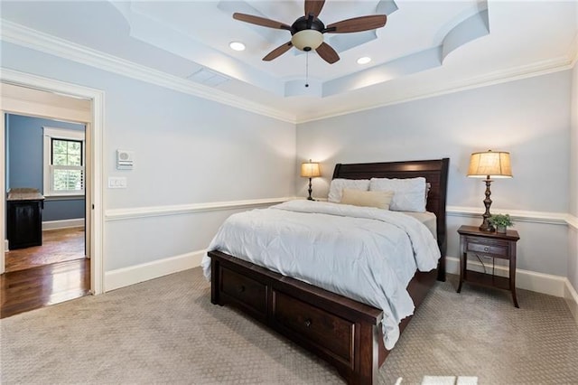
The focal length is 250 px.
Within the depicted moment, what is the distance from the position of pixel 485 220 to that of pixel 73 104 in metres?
5.44

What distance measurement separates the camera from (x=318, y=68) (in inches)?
135

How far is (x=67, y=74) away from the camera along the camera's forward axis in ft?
8.23

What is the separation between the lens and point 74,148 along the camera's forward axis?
6.35 meters

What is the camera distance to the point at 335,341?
5.23ft

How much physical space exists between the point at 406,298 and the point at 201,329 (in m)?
1.61

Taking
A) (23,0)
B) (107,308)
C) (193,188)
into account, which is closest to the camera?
(23,0)

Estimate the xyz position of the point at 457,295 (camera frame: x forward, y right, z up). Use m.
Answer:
(2.72, 1.81, -1.10)

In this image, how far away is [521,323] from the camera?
85.2 inches

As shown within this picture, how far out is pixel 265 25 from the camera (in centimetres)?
211

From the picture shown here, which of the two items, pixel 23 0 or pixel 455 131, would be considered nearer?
pixel 23 0

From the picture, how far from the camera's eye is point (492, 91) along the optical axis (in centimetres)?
302

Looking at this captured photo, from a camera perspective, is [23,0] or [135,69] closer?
[23,0]

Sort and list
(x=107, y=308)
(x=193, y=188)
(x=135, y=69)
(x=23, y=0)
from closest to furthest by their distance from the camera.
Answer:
1. (x=23, y=0)
2. (x=107, y=308)
3. (x=135, y=69)
4. (x=193, y=188)

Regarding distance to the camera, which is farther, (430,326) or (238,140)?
(238,140)

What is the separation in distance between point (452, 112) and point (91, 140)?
4324 millimetres

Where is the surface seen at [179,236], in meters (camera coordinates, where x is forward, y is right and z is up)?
(3.43, -1.49, -0.59)

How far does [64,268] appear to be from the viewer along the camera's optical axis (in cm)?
345

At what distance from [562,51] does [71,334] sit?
16.8ft

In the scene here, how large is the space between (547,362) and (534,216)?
1.68m

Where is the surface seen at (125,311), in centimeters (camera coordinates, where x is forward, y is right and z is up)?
(237, -152, -111)

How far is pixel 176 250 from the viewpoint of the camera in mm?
3412

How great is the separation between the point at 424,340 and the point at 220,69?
3428mm
